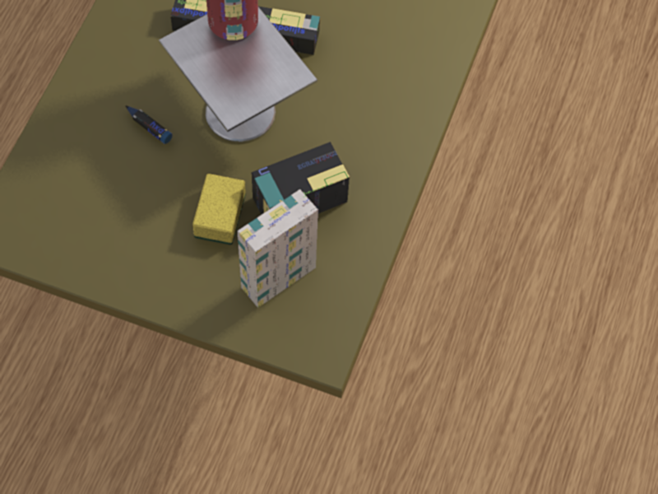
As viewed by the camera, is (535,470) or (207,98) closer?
(207,98)

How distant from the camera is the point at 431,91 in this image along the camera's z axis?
2092mm

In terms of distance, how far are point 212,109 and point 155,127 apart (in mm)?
157

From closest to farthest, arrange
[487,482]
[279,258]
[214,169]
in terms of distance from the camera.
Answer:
[279,258] < [214,169] < [487,482]

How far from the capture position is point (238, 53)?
1.946 meters

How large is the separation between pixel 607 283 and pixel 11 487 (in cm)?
129.4

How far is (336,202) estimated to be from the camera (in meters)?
1.989

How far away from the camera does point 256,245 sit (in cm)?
177.6

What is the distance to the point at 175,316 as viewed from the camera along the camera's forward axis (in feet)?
6.280

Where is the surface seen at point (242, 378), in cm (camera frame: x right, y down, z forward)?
(-17.7, 26.7, 284.9)

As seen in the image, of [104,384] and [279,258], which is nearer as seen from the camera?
[279,258]

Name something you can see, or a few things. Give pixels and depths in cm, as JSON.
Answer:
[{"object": "marker", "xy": [150, 124], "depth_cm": 203.1}, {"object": "box", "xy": [278, 248], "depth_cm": 181.2}]

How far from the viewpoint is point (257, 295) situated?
1.888 m

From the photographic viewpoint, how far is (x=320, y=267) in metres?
1.954

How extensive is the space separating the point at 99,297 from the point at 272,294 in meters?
0.238

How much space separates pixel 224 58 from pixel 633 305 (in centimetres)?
133.3

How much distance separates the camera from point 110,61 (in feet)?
6.895

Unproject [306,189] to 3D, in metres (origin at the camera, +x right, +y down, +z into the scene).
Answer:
(-0.031, -0.079, 1.926)
